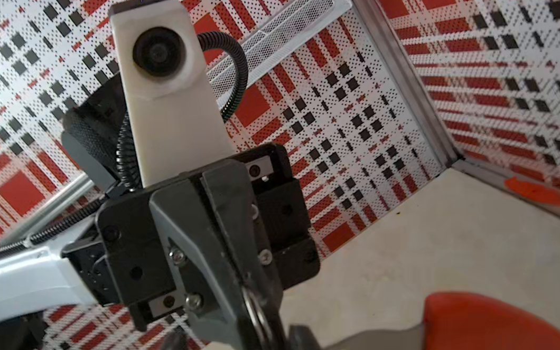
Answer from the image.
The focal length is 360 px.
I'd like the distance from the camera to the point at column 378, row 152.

Approx. 31.8 inches

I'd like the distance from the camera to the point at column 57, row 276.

Approx. 11.0 inches

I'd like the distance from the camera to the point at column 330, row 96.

Approx. 29.6 inches

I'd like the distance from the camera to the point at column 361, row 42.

Approx. 28.8 inches

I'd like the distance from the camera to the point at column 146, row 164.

Approx. 6.5 inches

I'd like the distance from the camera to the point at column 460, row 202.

Approx. 26.8 inches

